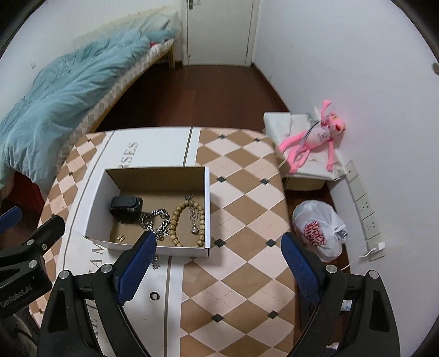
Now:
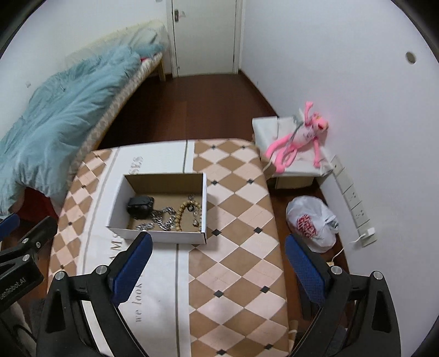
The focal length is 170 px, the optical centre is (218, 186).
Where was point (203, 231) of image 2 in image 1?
[207, 246]
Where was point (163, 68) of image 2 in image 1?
[173, 55]
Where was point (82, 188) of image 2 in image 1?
[69, 175]
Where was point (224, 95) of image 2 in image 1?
[234, 87]
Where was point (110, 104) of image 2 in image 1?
[112, 85]
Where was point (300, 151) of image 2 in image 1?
[313, 152]
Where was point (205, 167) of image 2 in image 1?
[211, 159]
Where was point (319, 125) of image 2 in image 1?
[336, 126]
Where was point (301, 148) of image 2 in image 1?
[314, 149]
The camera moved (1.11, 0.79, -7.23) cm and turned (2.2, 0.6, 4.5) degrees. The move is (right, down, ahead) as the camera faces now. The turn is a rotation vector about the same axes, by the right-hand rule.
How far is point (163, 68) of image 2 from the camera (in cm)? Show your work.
Match in image 1: (173, 55)
Lens distortion: too large to triangulate
Depth by eye ≈ 178.5 cm
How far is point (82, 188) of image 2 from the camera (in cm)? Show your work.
Match in image 1: (69, 175)
Lens distortion: too large to triangulate
Depth by eye ≈ 37.9 cm
